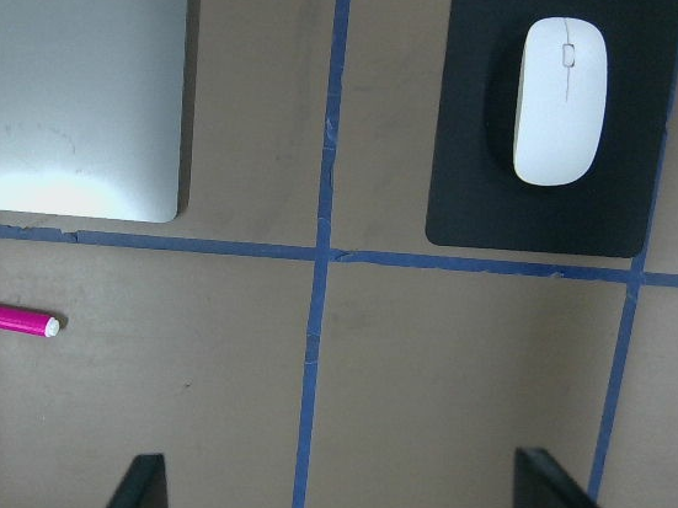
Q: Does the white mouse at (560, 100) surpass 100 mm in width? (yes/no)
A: No.
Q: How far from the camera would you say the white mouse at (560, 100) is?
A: 38 cm.
